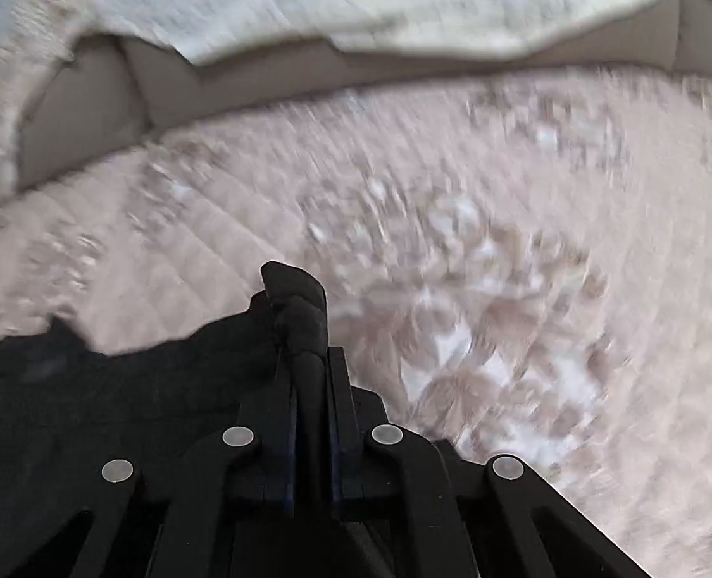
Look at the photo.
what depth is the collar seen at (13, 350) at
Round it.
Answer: 21 centimetres.
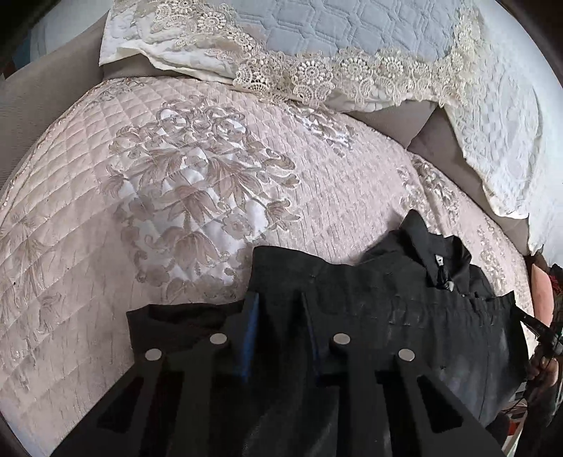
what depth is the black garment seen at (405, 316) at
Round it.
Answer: 15 centimetres.
